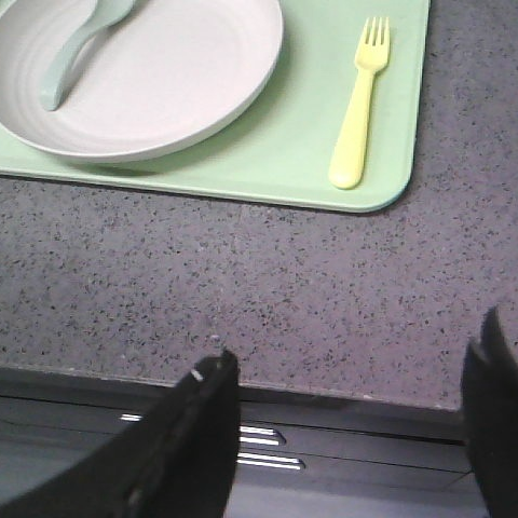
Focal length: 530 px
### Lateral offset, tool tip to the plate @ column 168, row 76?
13.3 centimetres left or so.

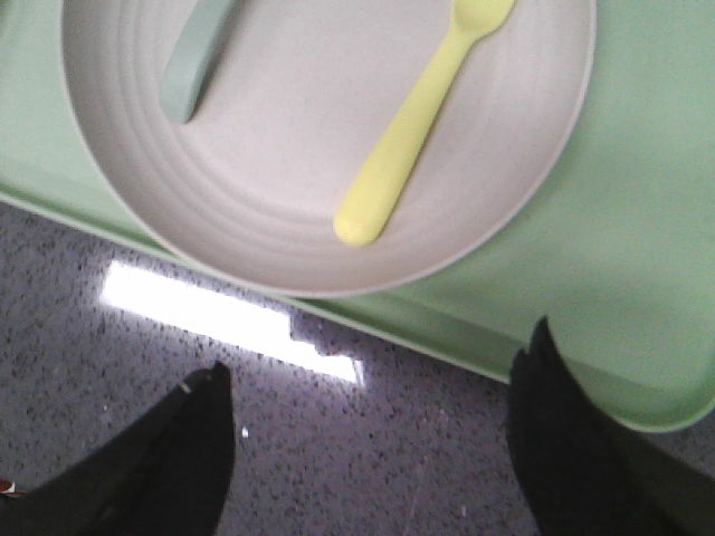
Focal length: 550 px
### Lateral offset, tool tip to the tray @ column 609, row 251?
11.3 centimetres right or so.

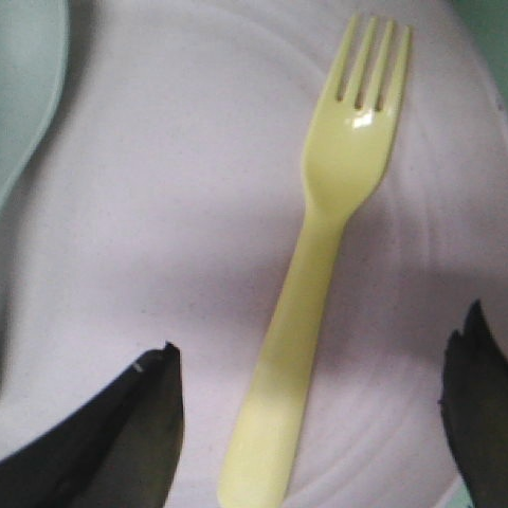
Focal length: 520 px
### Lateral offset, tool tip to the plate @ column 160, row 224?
4.8 centimetres left or so.

